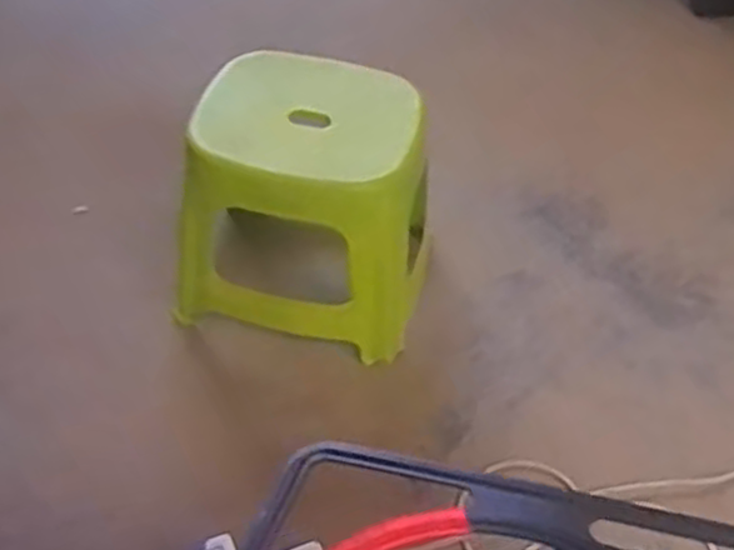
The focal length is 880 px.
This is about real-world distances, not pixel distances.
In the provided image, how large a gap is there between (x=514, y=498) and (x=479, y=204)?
48.09 inches

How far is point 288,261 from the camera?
4.808ft

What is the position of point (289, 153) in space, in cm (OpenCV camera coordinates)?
(-10.6, -16.7, 120.7)

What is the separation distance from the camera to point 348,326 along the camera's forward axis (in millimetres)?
1268

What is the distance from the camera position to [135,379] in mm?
1287

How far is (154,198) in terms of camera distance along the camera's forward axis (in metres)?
1.623

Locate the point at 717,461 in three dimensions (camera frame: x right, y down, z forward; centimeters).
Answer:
(47.7, 25.5, 117.7)

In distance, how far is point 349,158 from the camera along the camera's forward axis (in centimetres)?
117.5

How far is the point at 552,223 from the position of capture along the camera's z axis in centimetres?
165.0

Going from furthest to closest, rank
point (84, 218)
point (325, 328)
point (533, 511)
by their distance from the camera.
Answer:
point (84, 218)
point (325, 328)
point (533, 511)

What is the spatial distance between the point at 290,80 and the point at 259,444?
0.524 meters

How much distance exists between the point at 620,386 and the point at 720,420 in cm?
15.5

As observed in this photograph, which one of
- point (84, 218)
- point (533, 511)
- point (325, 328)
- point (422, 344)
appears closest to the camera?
point (533, 511)

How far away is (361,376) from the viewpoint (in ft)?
4.255

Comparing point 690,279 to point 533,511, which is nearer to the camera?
point 533,511

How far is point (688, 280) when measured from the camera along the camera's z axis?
1515 mm

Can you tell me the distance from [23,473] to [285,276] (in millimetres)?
503

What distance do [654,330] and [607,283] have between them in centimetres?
11.8

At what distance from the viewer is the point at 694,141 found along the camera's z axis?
6.839ft

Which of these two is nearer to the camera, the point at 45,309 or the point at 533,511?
the point at 533,511

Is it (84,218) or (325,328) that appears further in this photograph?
(84,218)

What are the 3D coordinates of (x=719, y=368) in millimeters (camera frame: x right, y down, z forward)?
(549, 145, 1343)

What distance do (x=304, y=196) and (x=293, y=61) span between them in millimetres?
340
